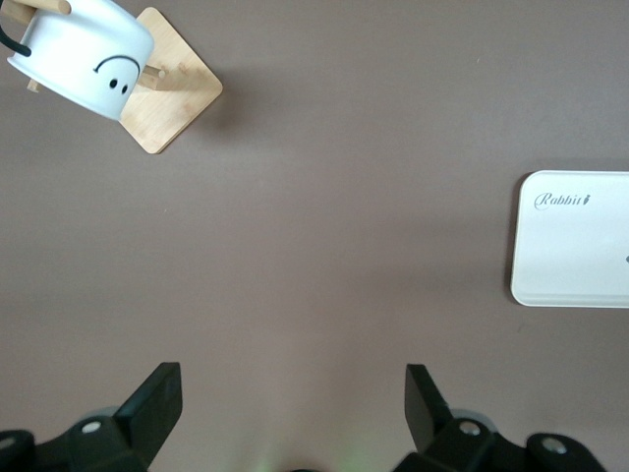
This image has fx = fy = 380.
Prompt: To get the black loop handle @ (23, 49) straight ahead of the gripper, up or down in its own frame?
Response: up

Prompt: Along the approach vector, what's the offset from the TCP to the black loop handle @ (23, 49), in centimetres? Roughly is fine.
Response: 16

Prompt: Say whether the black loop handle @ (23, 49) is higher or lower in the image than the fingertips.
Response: higher

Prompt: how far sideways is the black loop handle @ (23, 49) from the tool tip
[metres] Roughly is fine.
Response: left: 0.22

